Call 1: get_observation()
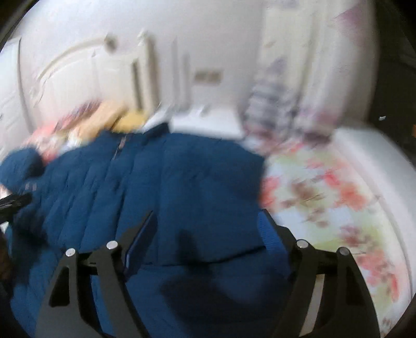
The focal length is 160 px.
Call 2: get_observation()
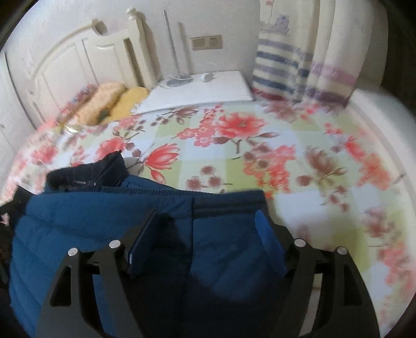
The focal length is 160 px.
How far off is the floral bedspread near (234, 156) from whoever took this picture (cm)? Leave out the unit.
22.7
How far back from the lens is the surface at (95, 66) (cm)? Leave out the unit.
73.4
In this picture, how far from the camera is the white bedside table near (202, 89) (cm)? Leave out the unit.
73.3
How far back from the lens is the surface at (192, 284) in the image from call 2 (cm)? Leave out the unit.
10.4
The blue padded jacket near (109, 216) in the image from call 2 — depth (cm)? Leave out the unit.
13.3
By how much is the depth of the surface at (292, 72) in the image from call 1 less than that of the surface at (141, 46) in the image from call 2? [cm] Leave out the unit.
16.5
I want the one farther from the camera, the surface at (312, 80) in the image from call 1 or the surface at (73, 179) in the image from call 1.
surface at (312, 80) in the image from call 1
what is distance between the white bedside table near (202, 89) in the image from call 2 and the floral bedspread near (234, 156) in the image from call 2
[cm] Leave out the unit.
64.3
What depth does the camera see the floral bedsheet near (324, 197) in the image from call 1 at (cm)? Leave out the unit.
22.8
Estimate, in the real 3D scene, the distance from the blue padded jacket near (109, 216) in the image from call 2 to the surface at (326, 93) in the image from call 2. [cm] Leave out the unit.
44.1
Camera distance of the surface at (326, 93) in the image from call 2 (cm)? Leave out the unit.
25.4
